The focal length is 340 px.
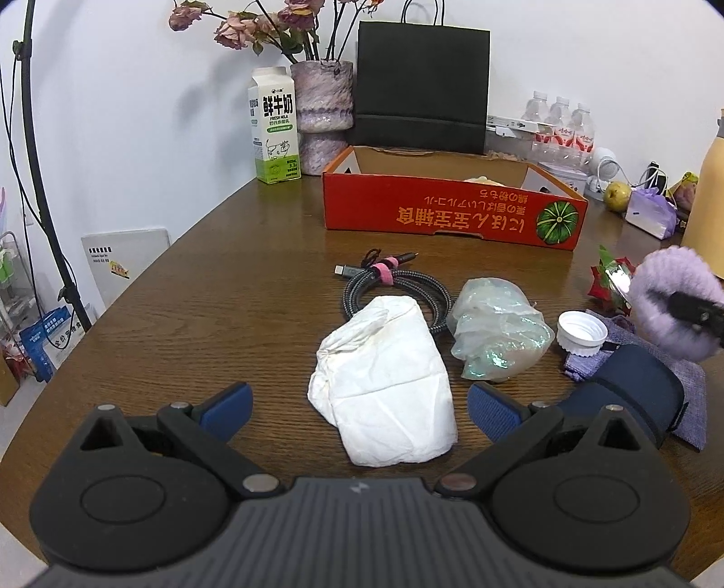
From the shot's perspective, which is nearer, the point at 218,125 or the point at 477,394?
the point at 477,394

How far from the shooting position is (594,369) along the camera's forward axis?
0.641 feet

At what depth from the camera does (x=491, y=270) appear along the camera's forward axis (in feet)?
1.084

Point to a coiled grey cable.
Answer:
(394, 288)

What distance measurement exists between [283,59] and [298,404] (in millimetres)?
747

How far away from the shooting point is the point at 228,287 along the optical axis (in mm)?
301

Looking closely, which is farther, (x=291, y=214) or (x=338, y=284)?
(x=291, y=214)

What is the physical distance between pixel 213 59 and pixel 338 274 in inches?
27.81

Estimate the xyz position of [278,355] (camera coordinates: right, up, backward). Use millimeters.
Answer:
(-58, -43, -226)

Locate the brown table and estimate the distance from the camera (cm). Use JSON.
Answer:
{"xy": [217, 294], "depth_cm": 29.1}

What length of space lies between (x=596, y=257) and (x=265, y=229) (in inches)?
17.22

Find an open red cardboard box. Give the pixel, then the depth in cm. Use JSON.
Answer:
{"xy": [453, 212], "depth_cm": 37.4}

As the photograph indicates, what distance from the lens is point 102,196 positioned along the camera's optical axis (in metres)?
0.803

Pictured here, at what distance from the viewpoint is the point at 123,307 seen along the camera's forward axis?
27.2 cm

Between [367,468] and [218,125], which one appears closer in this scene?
[367,468]

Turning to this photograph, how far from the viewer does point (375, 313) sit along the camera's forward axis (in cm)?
21.6

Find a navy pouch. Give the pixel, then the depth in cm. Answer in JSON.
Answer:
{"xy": [634, 388], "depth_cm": 14.6}

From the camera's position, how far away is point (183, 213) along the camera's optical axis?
2.743 ft

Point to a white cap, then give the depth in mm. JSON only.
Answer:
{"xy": [582, 335], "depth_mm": 202}

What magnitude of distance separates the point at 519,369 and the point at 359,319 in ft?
0.339

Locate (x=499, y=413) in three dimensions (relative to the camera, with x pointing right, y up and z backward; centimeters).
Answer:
(4.9, -4.2, -10.7)

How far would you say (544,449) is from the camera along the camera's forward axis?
74 millimetres

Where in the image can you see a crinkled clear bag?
[498,335]
